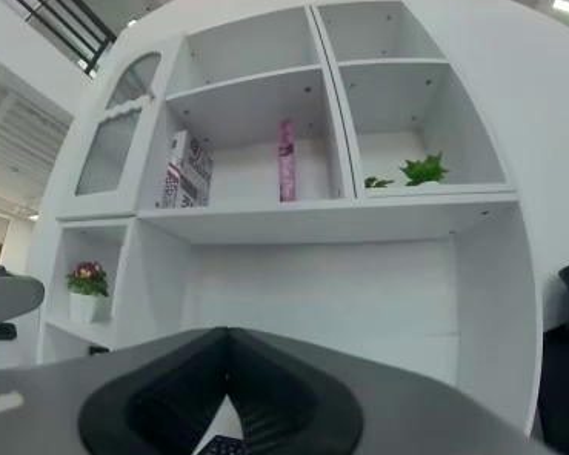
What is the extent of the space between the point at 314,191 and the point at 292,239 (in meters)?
0.16

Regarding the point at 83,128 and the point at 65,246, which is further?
the point at 83,128

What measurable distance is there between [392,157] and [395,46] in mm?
389

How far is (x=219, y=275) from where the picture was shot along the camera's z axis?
602 mm

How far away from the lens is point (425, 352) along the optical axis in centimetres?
48.3

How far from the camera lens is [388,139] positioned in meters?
0.63

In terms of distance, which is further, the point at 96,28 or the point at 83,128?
the point at 96,28

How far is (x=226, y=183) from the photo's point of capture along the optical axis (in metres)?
0.67

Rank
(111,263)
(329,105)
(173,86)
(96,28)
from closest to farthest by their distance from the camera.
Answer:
1. (329,105)
2. (173,86)
3. (111,263)
4. (96,28)

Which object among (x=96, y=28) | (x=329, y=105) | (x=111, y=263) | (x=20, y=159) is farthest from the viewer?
(x=20, y=159)

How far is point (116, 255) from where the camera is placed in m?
0.61

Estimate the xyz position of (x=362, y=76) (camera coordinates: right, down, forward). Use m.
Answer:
(0.183, -0.325, 0.457)

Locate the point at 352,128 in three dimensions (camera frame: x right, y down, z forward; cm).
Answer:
(12.3, -16.9, 38.9)

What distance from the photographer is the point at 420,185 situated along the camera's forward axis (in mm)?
439

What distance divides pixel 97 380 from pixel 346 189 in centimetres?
36.2

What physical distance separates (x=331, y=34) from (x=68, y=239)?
3.175 ft

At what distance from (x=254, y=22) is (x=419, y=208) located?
67.8 centimetres

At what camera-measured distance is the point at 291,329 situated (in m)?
0.54

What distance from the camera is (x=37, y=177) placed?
217.6 centimetres

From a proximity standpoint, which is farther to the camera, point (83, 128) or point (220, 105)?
point (83, 128)

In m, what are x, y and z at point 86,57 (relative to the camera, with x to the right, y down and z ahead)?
(-1.780, -1.635, 1.362)

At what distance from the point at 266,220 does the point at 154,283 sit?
28.4 centimetres

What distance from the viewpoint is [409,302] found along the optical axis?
52.0cm
